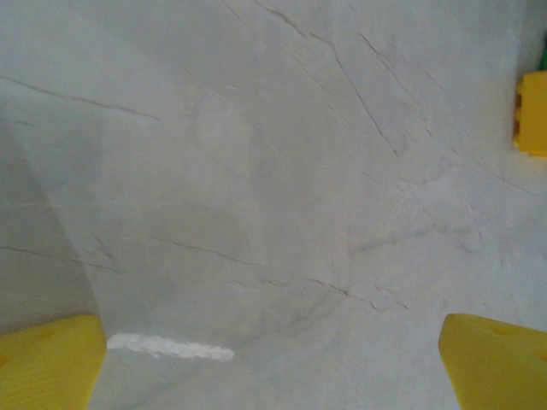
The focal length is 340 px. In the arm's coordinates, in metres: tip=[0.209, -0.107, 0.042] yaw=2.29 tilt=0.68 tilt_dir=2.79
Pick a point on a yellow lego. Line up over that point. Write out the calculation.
Yellow lego: at (535, 110)
Spot straight below the gripper: (223, 298)
Offset right in the picture: about 0.202 m
Offset up in the picture: about 0.074 m
Picture right, in the arm's axes = (cos(yaw), sin(yaw)) = (cos(2.29), sin(2.29)) = (-0.659, 0.752)
Picture up, in the arm's axes = (-sin(yaw), cos(yaw)) = (-0.752, -0.659)
Move = offset right * picture right + offset up * picture up = 0.202 * (-0.659, 0.752) + 0.074 * (-0.752, -0.659) = (-0.189, 0.103) m
Goal = tip + move = (0.209, -0.107) + (-0.189, 0.103) = (0.020, -0.004) m
Distance to move = sqrt((-0.189)^2 + 0.103^2) = 0.215 m
Already lined up (within 0.02 m)? 0.215 >= 0.02, so no
